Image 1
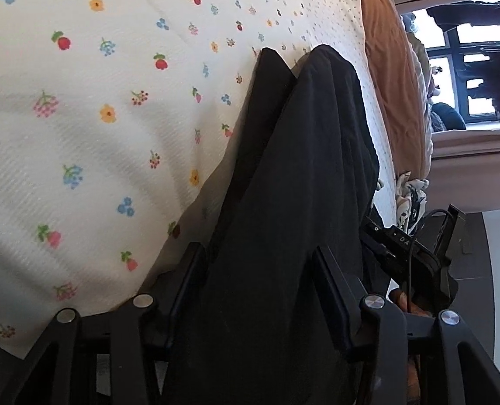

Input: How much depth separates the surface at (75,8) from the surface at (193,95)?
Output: 53 mm.
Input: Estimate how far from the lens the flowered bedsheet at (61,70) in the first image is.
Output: 60 mm.
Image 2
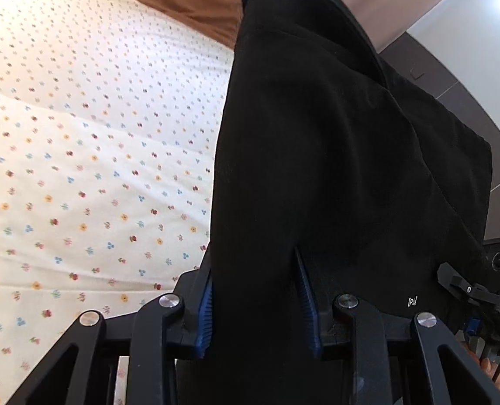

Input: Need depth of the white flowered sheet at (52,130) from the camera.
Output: 246 mm.
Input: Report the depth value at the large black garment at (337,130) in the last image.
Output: 125 mm.
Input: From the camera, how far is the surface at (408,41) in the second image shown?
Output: 1477 mm.
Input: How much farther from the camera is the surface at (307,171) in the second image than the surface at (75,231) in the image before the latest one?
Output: 50 mm.
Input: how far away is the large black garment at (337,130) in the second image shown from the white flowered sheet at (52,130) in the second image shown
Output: 304 mm.
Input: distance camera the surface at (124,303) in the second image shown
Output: 217 mm.
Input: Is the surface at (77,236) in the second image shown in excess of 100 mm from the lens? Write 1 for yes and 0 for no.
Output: 1
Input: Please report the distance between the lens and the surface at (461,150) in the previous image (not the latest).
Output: 1352 mm.
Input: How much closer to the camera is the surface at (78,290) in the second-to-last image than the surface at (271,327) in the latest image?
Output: 40 mm.
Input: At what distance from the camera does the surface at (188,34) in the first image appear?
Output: 107 mm.
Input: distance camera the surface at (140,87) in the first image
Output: 87 mm.
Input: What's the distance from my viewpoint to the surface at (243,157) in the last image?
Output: 106 mm.
